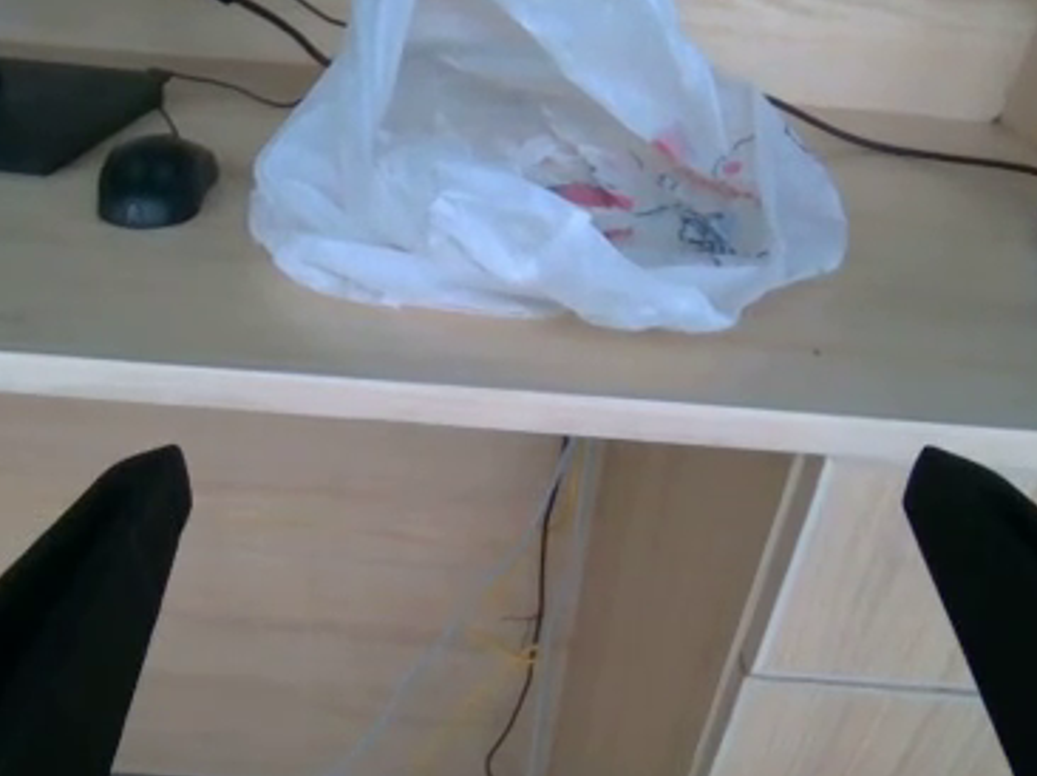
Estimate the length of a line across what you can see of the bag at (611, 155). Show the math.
Physical size ~ 29.3 cm
Opposite edges: (270, 141), (819, 164)
Apparent size = sqrt((819 - 270)**2 + (164 - 141)**2) = 549 px
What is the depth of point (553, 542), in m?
1.01
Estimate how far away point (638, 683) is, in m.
0.69
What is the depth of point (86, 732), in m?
0.10
